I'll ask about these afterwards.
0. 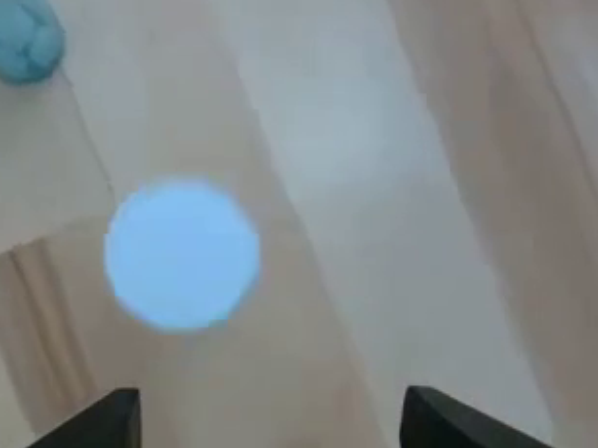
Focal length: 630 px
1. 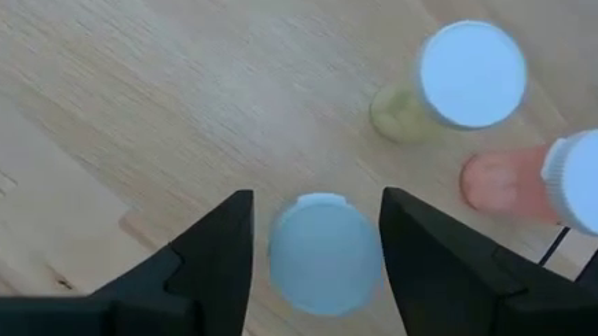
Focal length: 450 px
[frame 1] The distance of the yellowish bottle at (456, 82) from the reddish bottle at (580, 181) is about 3.8cm.
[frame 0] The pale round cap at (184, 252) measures 2.7cm across.
